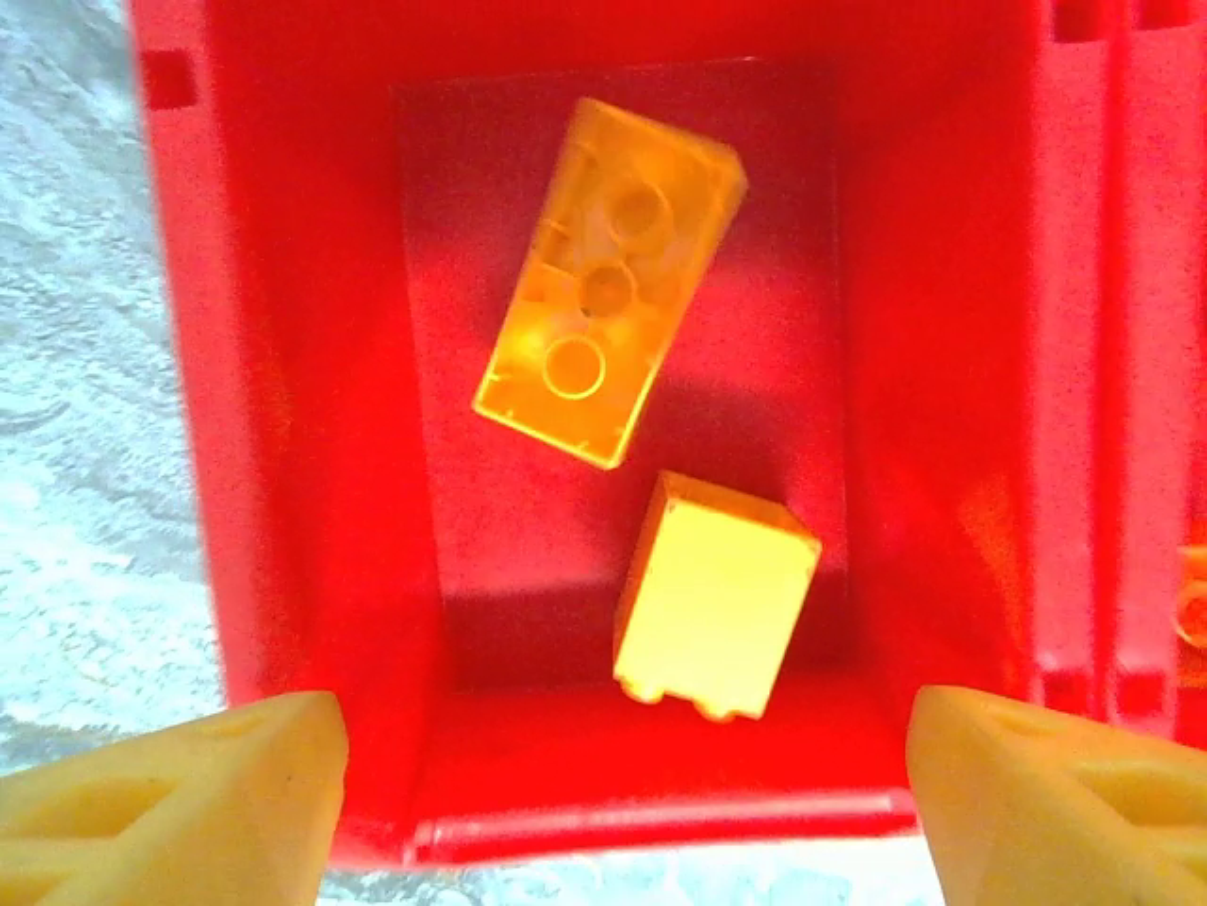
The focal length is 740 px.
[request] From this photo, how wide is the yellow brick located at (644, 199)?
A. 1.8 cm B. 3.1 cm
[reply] B
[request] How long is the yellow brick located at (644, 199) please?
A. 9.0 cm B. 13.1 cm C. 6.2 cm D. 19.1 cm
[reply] C
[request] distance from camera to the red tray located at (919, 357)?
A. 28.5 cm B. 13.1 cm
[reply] B
